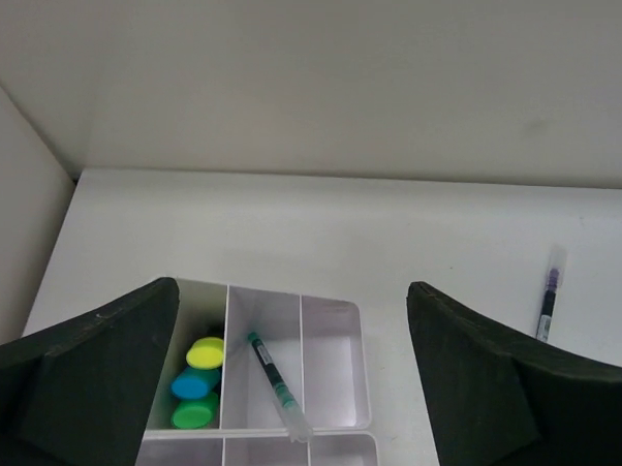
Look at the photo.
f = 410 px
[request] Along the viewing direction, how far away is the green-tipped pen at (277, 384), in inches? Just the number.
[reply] 11.4
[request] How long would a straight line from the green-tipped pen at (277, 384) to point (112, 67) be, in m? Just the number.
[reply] 0.292
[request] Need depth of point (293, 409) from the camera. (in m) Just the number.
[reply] 0.267
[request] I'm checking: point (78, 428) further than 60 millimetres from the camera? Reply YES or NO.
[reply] YES.
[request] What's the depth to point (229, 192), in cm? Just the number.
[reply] 45.2
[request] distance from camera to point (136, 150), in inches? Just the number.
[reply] 17.0
